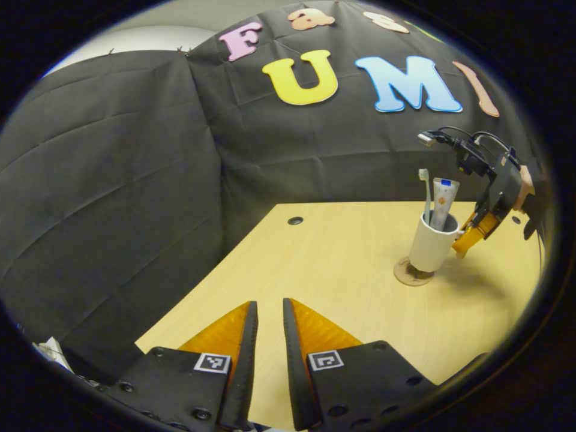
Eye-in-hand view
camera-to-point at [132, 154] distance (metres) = 0.52
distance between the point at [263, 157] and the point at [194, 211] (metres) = 0.44
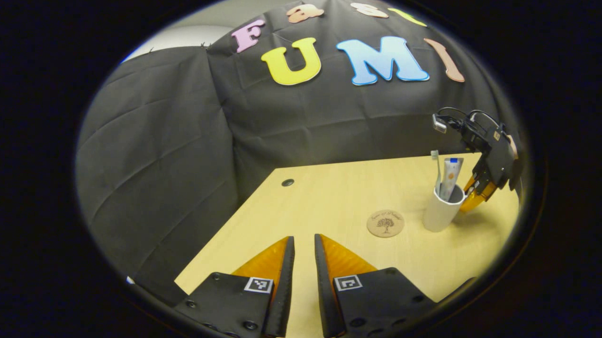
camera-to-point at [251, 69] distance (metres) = 0.65
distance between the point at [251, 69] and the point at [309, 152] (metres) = 0.66
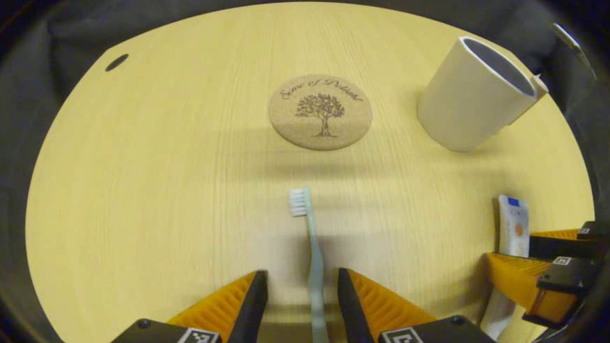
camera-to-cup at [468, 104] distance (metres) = 0.13
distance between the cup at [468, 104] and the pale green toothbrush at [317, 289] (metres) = 0.19
